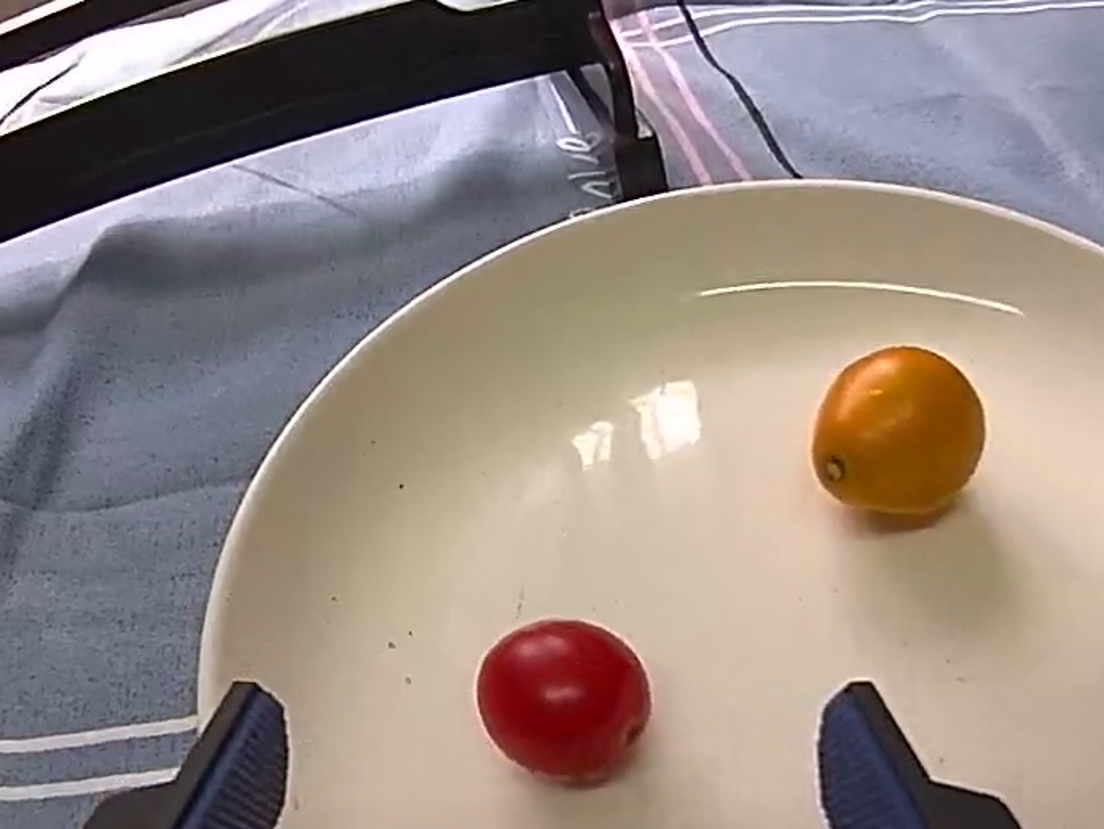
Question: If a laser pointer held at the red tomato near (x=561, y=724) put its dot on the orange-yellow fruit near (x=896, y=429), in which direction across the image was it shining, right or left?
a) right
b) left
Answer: a

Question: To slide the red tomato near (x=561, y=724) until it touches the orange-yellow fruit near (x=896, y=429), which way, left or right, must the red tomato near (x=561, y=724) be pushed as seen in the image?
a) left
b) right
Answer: b

